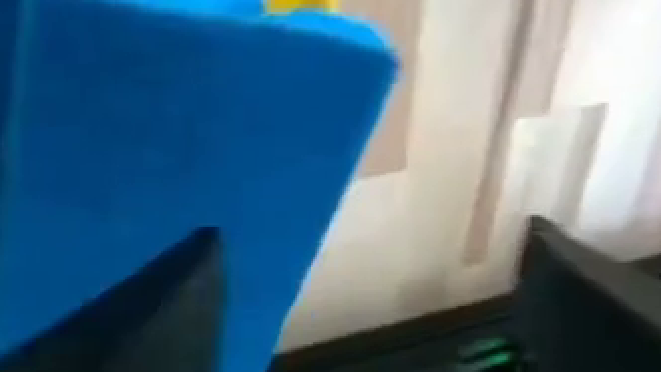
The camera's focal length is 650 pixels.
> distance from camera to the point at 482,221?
~0.288 m.
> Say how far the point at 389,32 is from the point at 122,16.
~0.128 m.
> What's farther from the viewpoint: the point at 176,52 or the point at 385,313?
The point at 385,313.
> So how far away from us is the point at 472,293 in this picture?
~0.314 m.
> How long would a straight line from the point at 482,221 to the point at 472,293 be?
~0.044 m.
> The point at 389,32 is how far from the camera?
~0.216 m.
